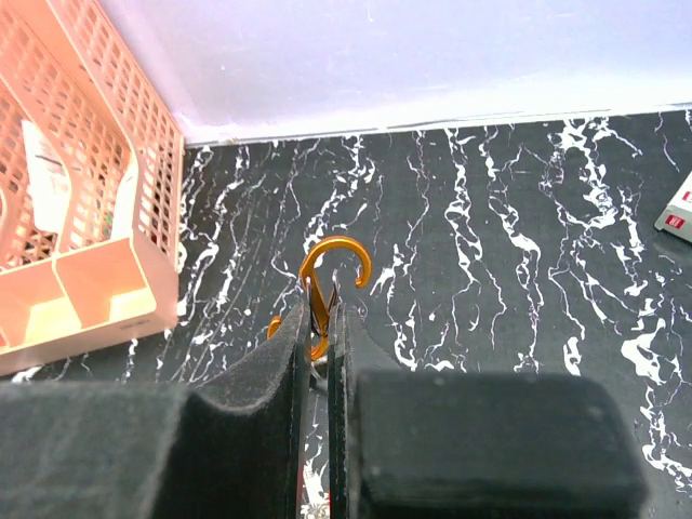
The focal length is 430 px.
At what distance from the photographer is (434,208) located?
1.535 feet

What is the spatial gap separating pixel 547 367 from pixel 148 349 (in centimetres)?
38.8

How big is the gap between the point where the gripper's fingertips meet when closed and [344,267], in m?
0.300

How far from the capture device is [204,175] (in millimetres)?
570

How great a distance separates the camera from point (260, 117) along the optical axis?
58.4 cm

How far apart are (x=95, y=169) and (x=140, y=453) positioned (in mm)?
594

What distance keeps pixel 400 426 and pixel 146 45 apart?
61.3cm

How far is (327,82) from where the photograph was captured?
0.532 meters

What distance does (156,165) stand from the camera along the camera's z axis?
510mm

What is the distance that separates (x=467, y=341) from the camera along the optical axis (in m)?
0.383

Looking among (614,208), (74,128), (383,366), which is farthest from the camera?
(74,128)

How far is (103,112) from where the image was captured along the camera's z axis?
55.9cm

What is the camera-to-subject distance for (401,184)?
49.5 cm

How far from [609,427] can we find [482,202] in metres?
0.452

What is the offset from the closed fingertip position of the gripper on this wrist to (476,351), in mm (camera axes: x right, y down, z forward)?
(123, 62, 227)

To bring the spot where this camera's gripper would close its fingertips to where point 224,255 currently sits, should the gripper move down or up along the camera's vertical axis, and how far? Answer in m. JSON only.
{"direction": "up", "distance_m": 0.026}

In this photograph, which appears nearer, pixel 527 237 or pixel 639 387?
pixel 639 387

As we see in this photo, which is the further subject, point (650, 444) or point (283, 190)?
point (283, 190)

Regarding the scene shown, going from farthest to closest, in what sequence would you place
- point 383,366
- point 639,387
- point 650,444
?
point 639,387 → point 650,444 → point 383,366

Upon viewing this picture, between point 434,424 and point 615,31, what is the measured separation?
0.560 meters

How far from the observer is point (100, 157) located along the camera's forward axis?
54.0 cm

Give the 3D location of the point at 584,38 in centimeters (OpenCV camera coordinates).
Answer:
(25.7, -24.3, 45.4)

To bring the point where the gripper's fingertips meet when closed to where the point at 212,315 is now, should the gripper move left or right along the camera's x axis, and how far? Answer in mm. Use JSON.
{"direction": "left", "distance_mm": 135}

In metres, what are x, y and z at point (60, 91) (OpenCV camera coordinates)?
(-0.338, -0.203, 0.496)

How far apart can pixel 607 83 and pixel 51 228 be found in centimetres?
66.4

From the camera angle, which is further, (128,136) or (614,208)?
(128,136)

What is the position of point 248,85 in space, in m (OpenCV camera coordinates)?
(-0.128, -0.230, 0.548)
